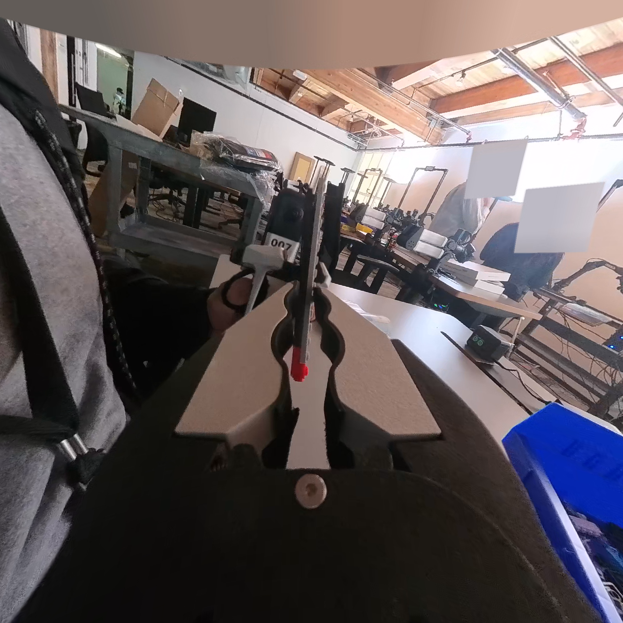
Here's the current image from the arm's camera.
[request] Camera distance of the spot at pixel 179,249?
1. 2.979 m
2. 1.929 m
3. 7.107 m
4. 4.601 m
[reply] 2.
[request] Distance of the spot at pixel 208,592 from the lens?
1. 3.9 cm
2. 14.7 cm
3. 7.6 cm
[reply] 1.
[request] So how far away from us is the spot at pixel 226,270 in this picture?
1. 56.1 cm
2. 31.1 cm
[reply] 1.
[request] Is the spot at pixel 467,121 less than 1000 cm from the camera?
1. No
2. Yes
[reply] 2.
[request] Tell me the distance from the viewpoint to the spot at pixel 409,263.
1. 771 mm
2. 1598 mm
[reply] 2.
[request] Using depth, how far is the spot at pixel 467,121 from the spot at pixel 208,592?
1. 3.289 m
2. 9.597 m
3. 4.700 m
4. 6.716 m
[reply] 4.
